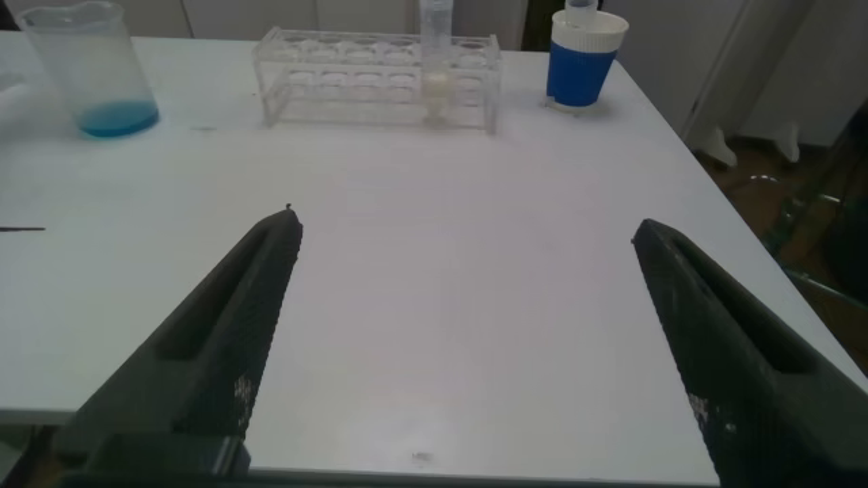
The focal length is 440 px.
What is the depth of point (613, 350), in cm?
26.4
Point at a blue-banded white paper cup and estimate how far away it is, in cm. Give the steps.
Pixel: (586, 45)
Opposite edges: (549, 58), (610, 63)
Size in the image = sqrt((610 - 549)^2 + (63 - 58)^2) = 61 px
Physical size ≈ 6.3 cm
Depth = focal length * physical size / size in the image = 440 * 6.3 / 61 = 45.4 cm
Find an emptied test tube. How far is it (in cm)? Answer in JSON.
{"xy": [438, 88], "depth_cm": 43.5}
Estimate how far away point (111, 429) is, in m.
0.06
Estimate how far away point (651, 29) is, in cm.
137.2
